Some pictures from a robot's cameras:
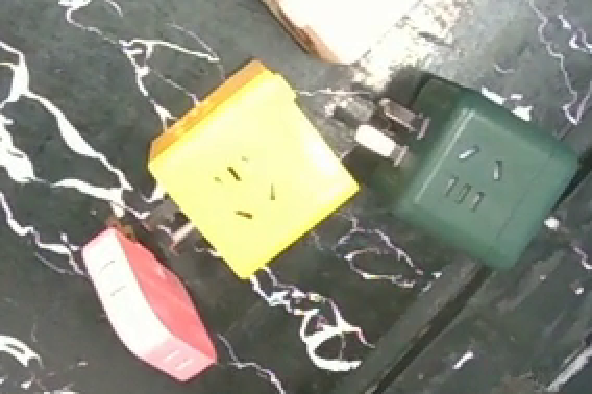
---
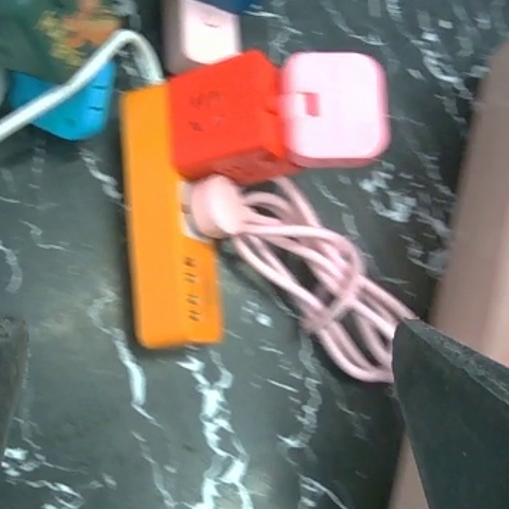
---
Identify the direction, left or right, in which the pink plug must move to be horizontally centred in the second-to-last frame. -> Right.
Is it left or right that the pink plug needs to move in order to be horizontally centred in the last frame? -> Left.
